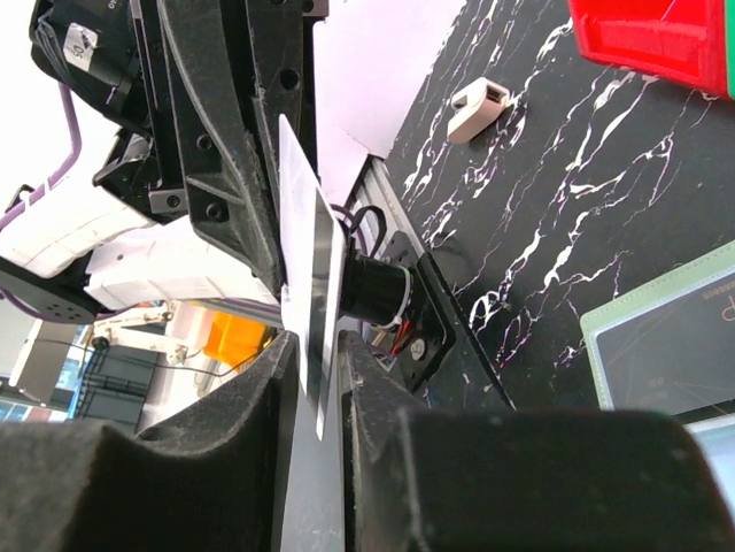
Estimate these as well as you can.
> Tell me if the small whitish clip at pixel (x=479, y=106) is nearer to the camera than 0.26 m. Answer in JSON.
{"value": false}
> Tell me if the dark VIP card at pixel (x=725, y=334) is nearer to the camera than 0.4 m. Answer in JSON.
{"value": true}
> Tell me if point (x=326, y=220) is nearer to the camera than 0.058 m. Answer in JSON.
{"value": false}
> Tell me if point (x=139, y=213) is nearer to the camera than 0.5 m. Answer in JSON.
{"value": true}
